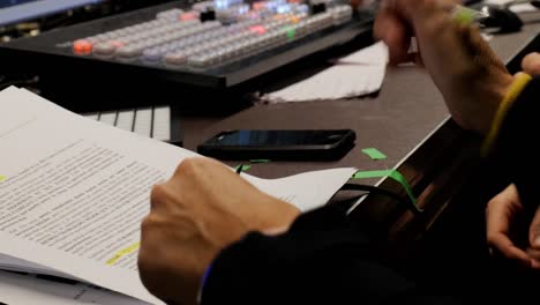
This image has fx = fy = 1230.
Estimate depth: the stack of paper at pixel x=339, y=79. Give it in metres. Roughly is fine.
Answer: 1.18
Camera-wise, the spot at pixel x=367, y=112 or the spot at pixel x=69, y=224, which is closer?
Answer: spot at pixel x=69, y=224
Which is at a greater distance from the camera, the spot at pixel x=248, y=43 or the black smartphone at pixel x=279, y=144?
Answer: spot at pixel x=248, y=43
